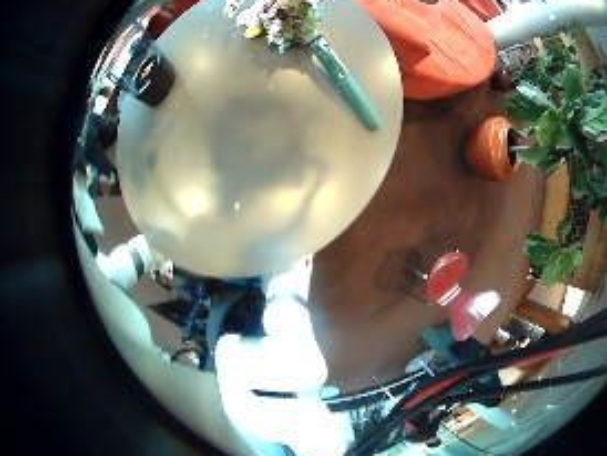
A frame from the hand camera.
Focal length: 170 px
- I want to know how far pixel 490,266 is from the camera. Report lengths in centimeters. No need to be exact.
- 147 centimeters.
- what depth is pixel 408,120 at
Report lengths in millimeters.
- 931 millimeters.
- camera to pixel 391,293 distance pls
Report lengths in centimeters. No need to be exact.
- 142 centimeters.
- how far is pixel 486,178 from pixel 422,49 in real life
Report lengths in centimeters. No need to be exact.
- 136 centimeters.
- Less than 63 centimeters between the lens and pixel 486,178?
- No.
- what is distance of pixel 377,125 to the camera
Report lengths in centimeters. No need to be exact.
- 30 centimeters.
